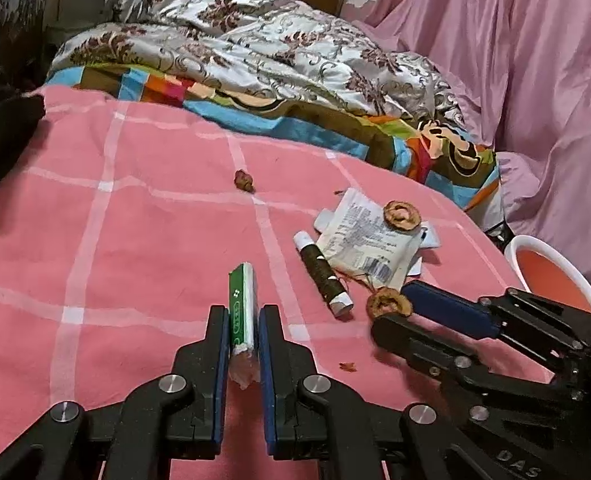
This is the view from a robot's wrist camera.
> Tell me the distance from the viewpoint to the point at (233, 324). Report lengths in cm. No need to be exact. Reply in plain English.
From the viewpoint of this photo, the point at (233, 324) is 12 cm away.
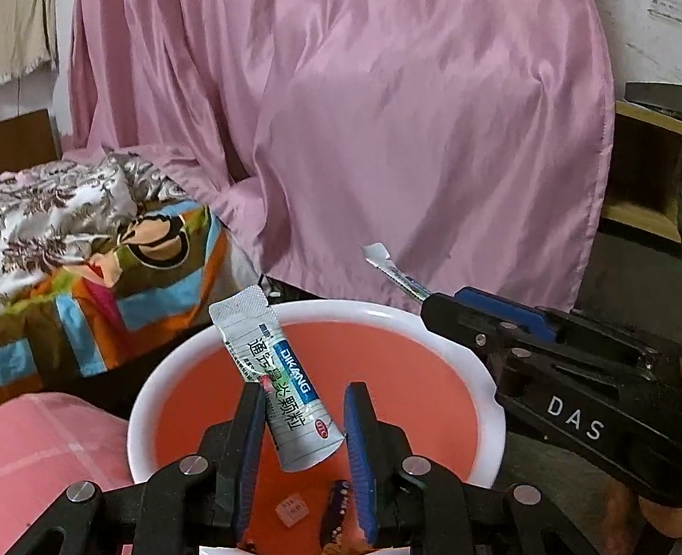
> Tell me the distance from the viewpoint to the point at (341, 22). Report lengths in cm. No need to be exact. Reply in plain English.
From the viewpoint of this photo, the point at (341, 22) is 52 cm away.
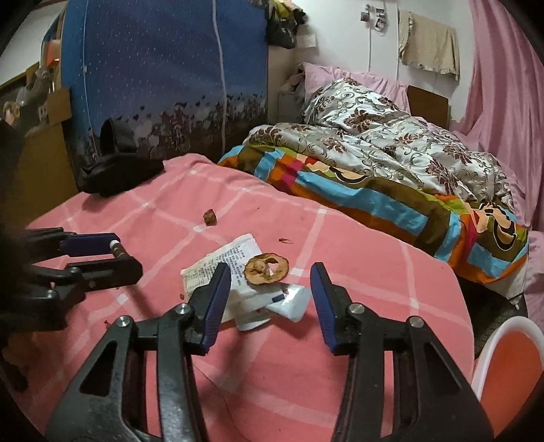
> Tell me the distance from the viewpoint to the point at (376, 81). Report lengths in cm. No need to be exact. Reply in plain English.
From the viewpoint of this photo, the point at (376, 81) is 170 cm away.
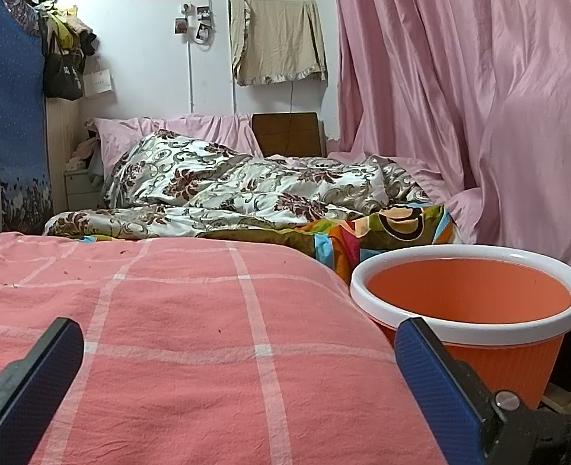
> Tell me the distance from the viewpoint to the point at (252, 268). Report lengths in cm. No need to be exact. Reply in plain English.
From the viewpoint of this photo, the point at (252, 268) is 33 cm away.
